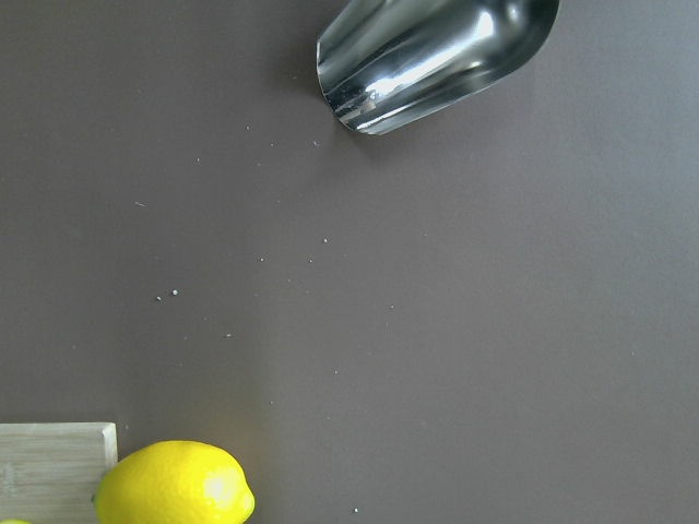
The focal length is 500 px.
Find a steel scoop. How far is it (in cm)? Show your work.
Pixel: (437, 55)
Edges: (316, 67), (519, 67)
Apparent size = 519 - 316 = 203 px
Real size ~ 12.2 cm
Distance from the camera = focal length * real size / apparent size = 500 * 12.2 / 203 = 30.0 cm
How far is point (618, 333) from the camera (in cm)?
34.2
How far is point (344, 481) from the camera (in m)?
0.342
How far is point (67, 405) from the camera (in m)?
0.333
